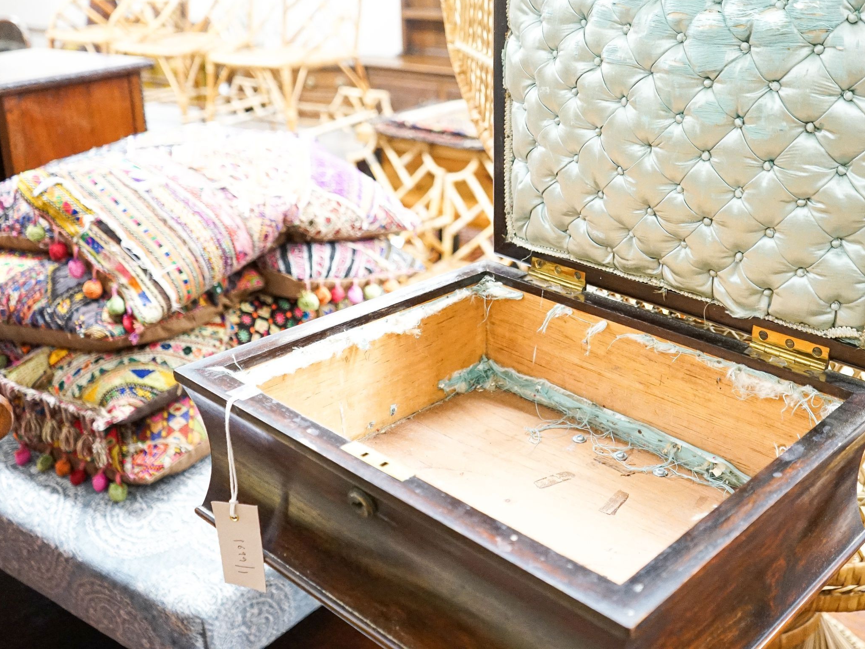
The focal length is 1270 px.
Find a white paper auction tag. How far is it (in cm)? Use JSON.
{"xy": [241, 545], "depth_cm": 82.3}
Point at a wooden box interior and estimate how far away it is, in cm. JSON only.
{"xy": [502, 422], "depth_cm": 95.5}
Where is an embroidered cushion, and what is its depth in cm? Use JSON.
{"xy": [184, 206], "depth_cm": 118.5}
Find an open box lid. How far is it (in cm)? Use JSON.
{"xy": [734, 112], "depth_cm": 79.9}
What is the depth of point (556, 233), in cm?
93.4
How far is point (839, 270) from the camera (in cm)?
78.5
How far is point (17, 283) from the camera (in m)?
1.173
